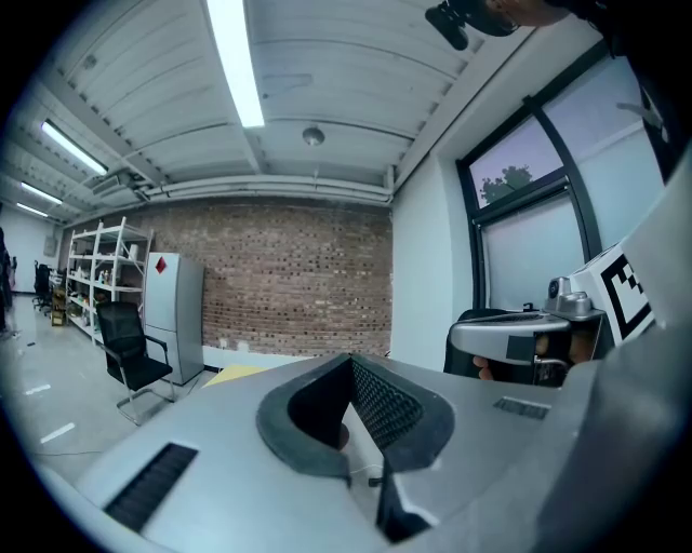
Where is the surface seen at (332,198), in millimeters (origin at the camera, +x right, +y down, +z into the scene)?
(-217, -1052, 2130)

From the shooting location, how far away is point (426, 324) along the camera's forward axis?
1.41m

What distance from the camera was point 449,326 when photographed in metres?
1.12

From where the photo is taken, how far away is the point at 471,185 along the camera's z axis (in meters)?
1.23

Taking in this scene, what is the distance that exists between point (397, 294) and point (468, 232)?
1137 millimetres

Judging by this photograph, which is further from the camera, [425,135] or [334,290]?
[334,290]

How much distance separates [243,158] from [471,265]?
2.82 metres

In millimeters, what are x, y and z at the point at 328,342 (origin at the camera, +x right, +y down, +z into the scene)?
(-256, 883, 1988)

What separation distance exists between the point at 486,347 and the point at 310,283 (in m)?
2.01

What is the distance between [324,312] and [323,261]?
0.65 m

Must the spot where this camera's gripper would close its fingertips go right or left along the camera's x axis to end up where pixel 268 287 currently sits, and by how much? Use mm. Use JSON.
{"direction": "left", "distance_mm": 1004}

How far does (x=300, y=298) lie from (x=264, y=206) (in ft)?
4.42

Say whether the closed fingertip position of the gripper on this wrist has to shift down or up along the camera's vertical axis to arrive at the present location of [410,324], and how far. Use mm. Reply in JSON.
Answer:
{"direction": "down", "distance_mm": 507}

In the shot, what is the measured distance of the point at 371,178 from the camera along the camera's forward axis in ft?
6.92

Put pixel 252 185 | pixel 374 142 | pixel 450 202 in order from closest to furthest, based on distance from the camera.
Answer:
pixel 450 202 → pixel 374 142 → pixel 252 185

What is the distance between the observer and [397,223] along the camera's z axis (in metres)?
2.14

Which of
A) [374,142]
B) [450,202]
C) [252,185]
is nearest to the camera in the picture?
[450,202]

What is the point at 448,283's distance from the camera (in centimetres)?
117.6

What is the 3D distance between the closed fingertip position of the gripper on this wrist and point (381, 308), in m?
2.13

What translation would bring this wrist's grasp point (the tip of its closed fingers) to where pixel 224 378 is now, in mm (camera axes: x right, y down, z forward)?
(-639, 481, 519)

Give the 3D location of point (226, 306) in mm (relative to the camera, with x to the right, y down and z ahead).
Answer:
(-1564, 414, 1799)

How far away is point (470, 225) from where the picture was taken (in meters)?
1.19

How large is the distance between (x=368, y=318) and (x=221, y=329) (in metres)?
1.96

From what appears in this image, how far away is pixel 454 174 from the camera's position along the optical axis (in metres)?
1.27

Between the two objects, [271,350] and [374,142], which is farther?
[271,350]

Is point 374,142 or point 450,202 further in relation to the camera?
point 374,142

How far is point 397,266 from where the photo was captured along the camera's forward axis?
6.917 ft
